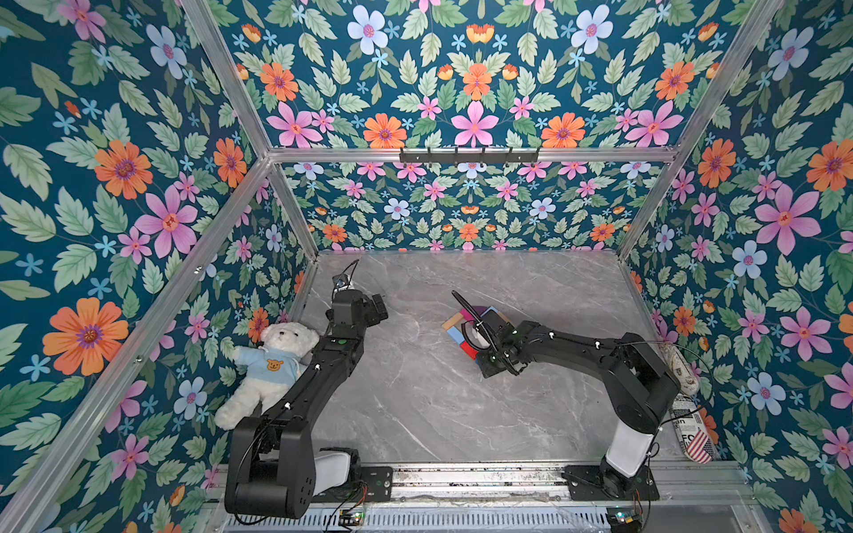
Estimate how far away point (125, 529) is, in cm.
56.1
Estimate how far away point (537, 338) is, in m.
0.636
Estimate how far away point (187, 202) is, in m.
0.702
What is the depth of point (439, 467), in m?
0.785
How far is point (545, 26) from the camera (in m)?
0.723
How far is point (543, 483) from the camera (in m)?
0.764
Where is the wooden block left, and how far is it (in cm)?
(446, 326), 100.7 cm
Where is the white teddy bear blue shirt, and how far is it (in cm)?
(269, 366), 84.9 cm
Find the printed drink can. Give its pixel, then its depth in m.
(694, 432), 0.796 m
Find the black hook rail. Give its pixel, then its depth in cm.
(412, 154), 93.9 cm
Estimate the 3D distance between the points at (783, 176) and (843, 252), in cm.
19.3
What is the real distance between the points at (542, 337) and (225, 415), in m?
0.740
